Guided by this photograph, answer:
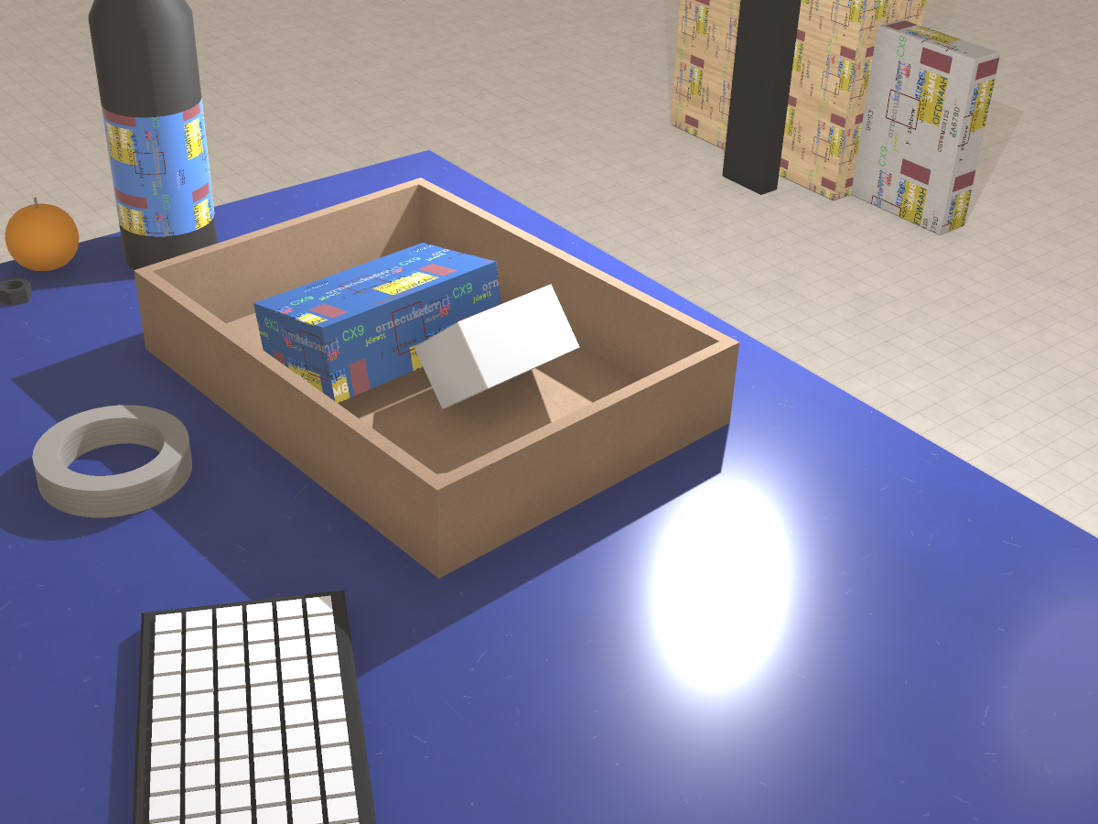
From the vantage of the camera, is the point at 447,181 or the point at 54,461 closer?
the point at 54,461

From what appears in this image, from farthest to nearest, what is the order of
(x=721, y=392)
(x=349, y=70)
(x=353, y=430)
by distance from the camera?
(x=349, y=70), (x=721, y=392), (x=353, y=430)

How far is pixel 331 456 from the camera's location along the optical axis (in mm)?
1020

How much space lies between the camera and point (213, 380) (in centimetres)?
112.7

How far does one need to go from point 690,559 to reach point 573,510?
9.8 cm

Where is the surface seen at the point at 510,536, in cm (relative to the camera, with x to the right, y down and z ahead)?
(-2.8, 8.9, 100.1)

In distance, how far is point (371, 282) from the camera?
1162 mm

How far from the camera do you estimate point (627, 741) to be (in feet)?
2.773

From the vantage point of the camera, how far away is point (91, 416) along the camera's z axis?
1.076m

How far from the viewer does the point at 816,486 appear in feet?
3.506

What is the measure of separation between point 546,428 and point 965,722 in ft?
1.106

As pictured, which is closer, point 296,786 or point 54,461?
point 296,786

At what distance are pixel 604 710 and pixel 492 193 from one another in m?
0.757

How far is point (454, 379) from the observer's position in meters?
1.107

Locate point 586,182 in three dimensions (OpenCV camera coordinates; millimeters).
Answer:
(91, -552, 3399)

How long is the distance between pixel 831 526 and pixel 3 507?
0.599 metres

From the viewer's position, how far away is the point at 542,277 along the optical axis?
123.7cm
